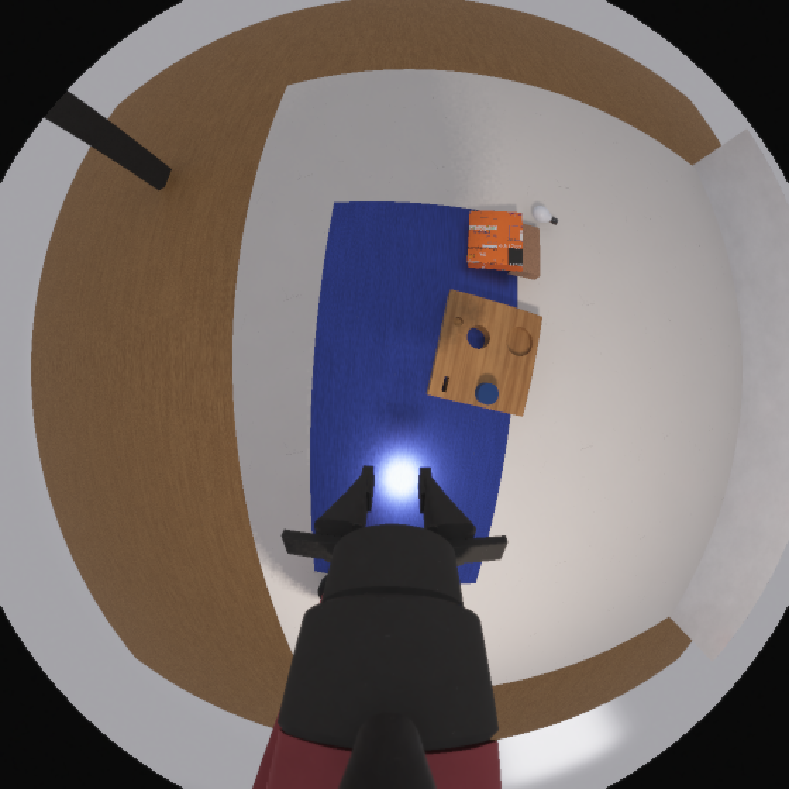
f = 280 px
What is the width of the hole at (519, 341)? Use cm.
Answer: around 4 cm
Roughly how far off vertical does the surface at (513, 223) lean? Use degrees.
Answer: around 71 degrees
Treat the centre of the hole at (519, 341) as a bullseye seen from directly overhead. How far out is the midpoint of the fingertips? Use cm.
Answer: around 19 cm
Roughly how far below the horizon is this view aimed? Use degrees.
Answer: around 85 degrees
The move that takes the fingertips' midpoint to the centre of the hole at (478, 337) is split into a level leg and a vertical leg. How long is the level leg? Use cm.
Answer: around 15 cm
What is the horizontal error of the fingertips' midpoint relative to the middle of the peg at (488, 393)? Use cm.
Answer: around 11 cm
